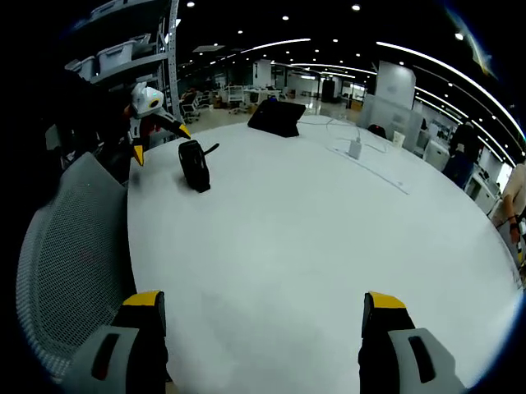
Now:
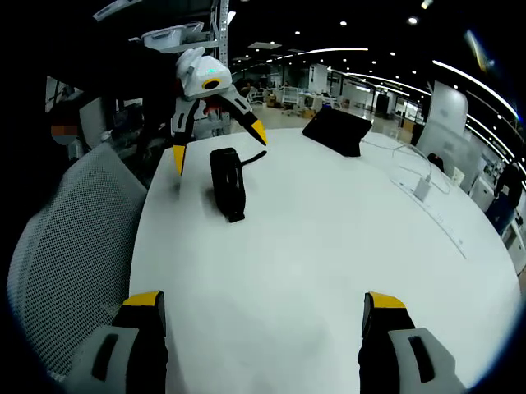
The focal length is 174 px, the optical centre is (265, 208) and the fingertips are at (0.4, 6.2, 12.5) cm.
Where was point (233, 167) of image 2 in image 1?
[198, 152]
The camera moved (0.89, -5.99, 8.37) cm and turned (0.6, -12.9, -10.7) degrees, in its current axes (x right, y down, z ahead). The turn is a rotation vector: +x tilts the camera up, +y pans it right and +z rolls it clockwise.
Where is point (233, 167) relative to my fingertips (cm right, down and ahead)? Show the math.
Match in image 1: (198, 152)
Lens distortion: too large to triangulate
Depth ≈ 23.8 cm
Right of the camera = (x - centre x) · depth / focal length = (233 - 265) · 23.8 / 174 = -4.4 cm
Down from the camera = (y - centre y) · depth / focal length = (167 - 208) · 23.8 / 174 = -5.6 cm
Offset = (right, down, depth) - fingertips = (-4.4, -5.6, 23.8) - (0.4, 6.2, 12.5) = (-4.8, -11.8, 11.3) cm
Between the fingers? no
